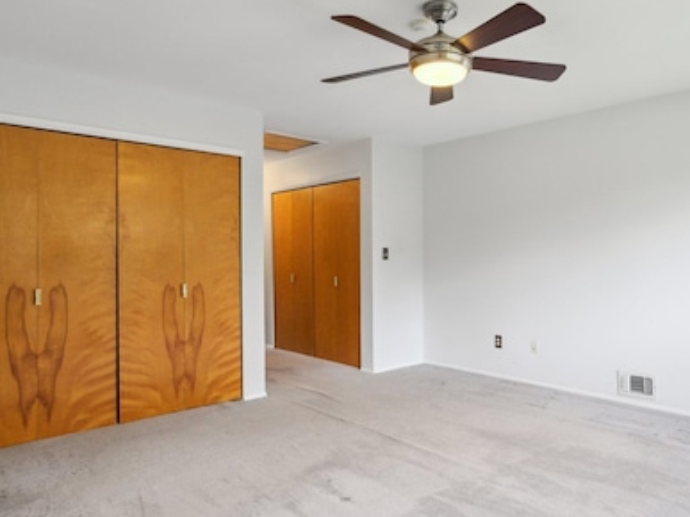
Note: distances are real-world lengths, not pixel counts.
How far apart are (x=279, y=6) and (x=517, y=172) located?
2942 millimetres

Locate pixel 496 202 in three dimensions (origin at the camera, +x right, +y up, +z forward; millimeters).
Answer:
(1506, 555, 5106)

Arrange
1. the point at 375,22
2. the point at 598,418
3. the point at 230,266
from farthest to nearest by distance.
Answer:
the point at 230,266, the point at 598,418, the point at 375,22

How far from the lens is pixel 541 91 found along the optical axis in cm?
383

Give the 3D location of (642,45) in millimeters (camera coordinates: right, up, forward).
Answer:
(1752, 1257, 2932)

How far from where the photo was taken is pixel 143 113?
425 centimetres

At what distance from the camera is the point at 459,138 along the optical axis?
17.9 ft

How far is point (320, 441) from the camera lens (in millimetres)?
3541

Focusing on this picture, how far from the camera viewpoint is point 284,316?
7.04 m

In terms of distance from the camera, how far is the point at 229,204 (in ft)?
15.2

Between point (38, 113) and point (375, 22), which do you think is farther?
point (38, 113)

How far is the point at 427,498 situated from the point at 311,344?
399cm

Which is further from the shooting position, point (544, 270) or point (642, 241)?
point (544, 270)

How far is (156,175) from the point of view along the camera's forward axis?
4327 mm

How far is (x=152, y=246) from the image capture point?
14.1 feet

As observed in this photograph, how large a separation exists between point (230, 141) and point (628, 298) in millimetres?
3511

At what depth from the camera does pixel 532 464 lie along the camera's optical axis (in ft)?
9.62

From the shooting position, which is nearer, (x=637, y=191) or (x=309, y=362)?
(x=637, y=191)

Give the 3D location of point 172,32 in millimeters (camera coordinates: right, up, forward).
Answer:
(-927, 1244, 3167)

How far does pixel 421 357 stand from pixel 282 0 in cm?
417

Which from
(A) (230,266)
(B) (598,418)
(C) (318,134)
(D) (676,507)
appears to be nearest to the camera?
(D) (676,507)

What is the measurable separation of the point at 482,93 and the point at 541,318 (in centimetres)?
209

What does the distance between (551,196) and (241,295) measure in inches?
112
